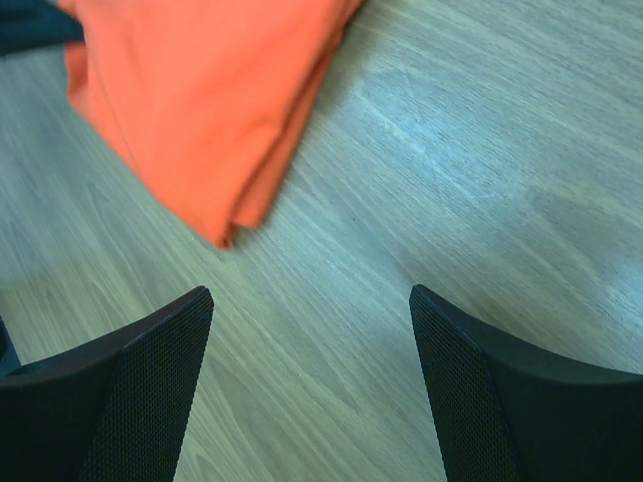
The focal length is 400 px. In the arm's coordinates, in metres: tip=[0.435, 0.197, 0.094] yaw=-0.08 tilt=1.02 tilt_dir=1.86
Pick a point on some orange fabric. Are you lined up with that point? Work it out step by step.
Orange fabric: at (199, 89)
Spot straight below the gripper: (384, 285)
Offset right in the picture ≈ -0.106 m
Offset up in the picture ≈ 0.119 m
Picture right, in the arm's axes = (cos(yaw), sin(yaw)) = (cos(-0.08), sin(-0.08)) = (0.997, -0.080)
Picture up, in the arm's axes = (-sin(yaw), cos(yaw)) = (0.080, 0.997)
Move = offset right × picture right + offset up × picture up = -0.106 × (0.997, -0.080) + 0.119 × (0.080, 0.997) = (-0.096, 0.127) m
Target = tip + move = (0.435, 0.197) + (-0.096, 0.127) = (0.339, 0.324) m
Length of the move = √((-0.096)² + 0.127²) = 0.159 m
Lined up (within 0.02 m)? 0.159 ≥ 0.02, so no
